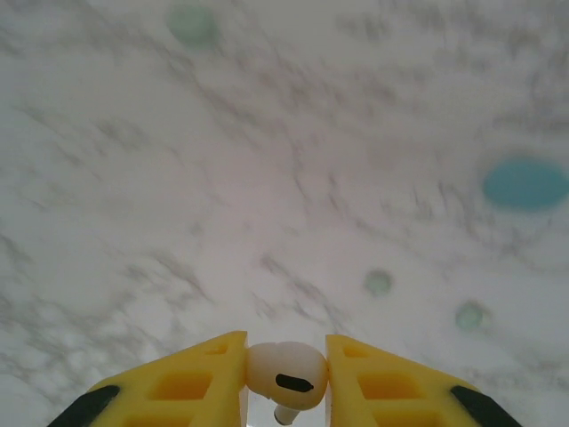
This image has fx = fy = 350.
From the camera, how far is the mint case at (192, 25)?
about 42.6 cm
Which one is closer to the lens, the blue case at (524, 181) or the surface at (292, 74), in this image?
the blue case at (524, 181)
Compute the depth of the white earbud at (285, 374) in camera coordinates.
about 7.4 cm
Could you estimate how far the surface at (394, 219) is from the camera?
about 32.5 cm
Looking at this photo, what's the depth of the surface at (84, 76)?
about 45.5 cm
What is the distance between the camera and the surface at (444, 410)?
about 5.6 cm
